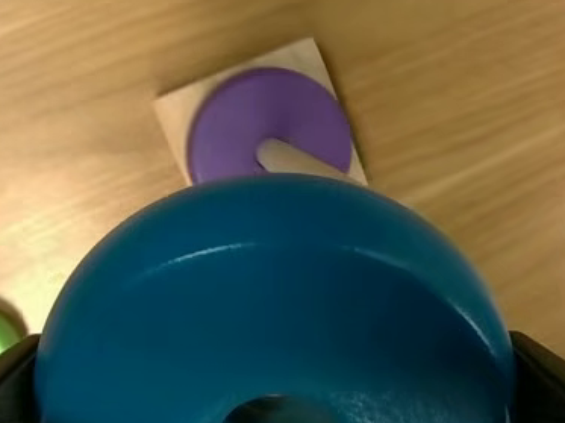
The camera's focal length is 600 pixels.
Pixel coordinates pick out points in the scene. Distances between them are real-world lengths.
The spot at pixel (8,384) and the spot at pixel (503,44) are 31.2 centimetres apart.
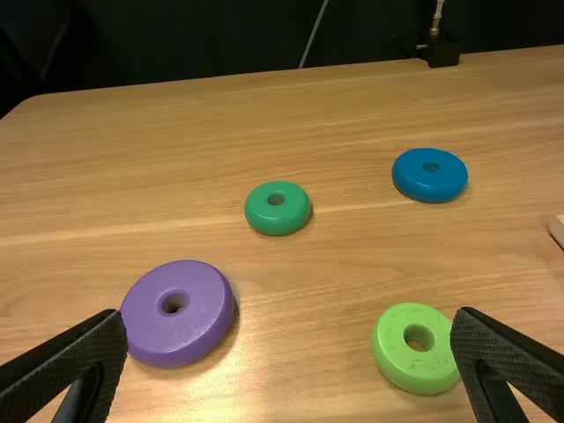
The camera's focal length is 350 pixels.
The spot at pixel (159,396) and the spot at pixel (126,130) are 36.0 centimetres apart.
